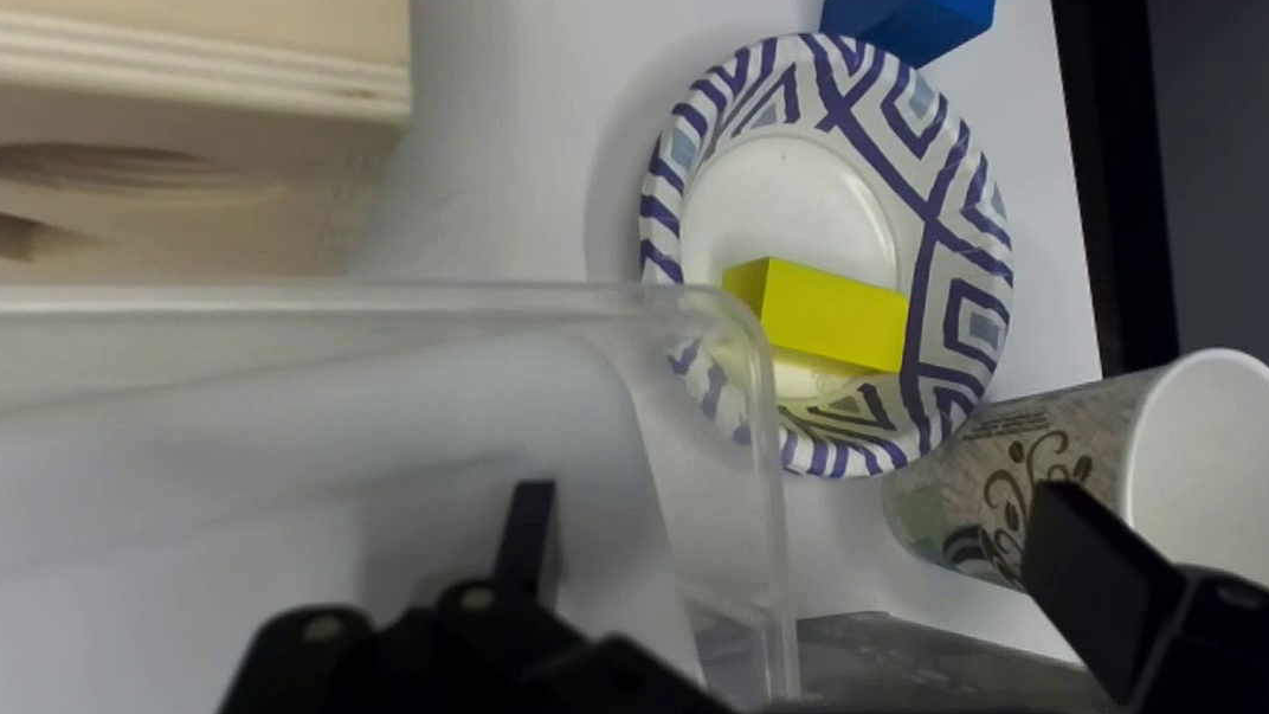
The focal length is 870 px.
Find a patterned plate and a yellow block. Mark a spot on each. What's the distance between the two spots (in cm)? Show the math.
Patterned plate: pixel (815, 88), depth: about 30.3 cm
Yellow block: pixel (836, 319), depth: about 29.6 cm
Offset in the image plane: about 8.1 cm
Depth offset = 30.3 - 29.6 = 0.7 cm
Distance = sqrt(offset in the image plane^2 + depth offset^2) = sqrt(8.1^2 + 0.7^2) = 8.1 cm
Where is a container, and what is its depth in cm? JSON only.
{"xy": [168, 461], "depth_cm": 14.2}
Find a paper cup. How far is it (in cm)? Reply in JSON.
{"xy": [1178, 437], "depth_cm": 26.6}
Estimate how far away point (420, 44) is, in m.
0.273
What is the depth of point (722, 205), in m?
0.312
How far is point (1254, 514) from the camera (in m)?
0.271
